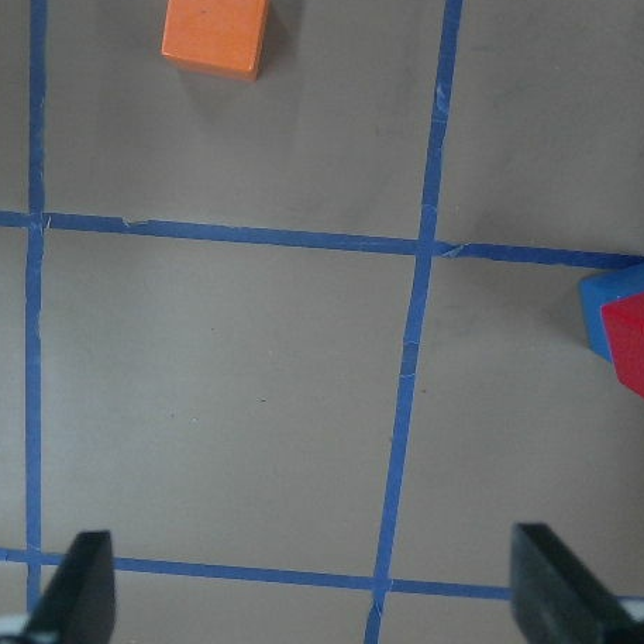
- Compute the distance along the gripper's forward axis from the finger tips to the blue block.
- 23.5 centimeters
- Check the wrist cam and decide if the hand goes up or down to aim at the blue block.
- Up
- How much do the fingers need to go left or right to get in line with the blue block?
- Right: 19.2 centimeters
